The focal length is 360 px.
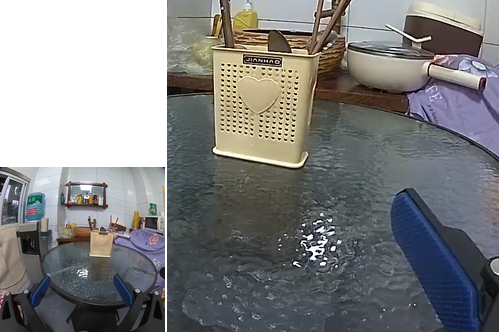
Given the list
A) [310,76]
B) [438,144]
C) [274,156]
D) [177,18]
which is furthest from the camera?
[177,18]

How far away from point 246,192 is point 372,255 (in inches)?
6.72

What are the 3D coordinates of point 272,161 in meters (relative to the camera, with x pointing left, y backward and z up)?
(0.084, -0.495, 0.006)

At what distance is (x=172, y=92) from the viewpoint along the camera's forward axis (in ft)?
3.572

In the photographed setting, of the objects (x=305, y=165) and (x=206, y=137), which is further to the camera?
(x=206, y=137)

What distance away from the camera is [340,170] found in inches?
20.27

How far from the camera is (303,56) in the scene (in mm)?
429

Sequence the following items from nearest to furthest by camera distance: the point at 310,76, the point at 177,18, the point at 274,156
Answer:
the point at 310,76 < the point at 274,156 < the point at 177,18

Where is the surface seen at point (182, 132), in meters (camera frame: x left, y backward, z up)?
(0.255, -0.568, 0.052)

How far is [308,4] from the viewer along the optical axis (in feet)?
4.413

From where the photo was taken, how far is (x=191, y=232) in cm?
32.4

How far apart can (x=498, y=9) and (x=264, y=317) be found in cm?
151.4

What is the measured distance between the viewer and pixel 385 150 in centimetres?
60.7

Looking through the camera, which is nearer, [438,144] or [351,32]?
[438,144]

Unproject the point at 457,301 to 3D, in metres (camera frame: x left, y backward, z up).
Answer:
(-0.034, -0.086, -0.036)

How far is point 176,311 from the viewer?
22.9 cm

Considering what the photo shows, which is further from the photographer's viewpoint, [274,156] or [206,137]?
[206,137]

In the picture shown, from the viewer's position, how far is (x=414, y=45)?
1.078 metres

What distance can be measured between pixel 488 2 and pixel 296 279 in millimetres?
1446

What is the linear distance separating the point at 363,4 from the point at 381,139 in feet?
2.954

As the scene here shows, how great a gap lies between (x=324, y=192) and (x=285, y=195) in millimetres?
49

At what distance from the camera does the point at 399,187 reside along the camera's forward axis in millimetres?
479

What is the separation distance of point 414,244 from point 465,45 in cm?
121.6
